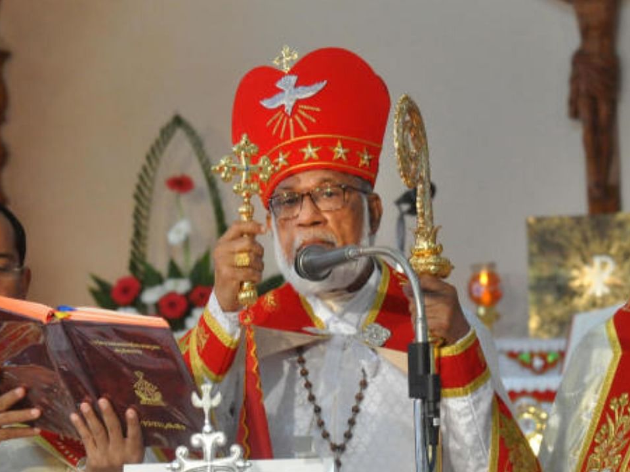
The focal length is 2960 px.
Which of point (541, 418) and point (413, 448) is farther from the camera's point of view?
point (541, 418)

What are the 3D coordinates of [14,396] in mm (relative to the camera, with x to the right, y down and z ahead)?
(-768, 411, 7547)

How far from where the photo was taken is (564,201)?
17480 mm

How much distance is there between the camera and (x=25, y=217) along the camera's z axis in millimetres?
19270

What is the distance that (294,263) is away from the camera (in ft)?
21.9

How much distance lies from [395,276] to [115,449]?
1583 mm

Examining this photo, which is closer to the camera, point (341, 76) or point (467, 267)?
point (341, 76)

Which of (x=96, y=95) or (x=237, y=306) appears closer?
(x=237, y=306)

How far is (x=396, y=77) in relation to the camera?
18.1 m

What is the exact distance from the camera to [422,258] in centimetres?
709

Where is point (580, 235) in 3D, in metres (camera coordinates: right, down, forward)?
(1.53, 0.00, 17.03)

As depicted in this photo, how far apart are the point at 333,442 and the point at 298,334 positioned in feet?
1.10

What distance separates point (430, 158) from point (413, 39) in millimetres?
744

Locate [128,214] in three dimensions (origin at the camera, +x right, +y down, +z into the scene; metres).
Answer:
(-1.21, -0.14, 19.20)

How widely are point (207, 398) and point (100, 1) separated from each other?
501 inches

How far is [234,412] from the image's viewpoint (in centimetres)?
799

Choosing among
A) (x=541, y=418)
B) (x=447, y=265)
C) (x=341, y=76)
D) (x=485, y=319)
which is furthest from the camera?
(x=485, y=319)

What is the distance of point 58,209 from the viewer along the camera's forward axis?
19.3 meters

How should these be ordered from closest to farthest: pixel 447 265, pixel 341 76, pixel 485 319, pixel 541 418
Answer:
1. pixel 447 265
2. pixel 341 76
3. pixel 541 418
4. pixel 485 319

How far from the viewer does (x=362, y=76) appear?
8749 millimetres

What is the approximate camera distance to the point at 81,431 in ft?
24.1

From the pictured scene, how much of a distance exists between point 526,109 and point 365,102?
9069mm

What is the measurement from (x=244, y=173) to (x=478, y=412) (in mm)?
930
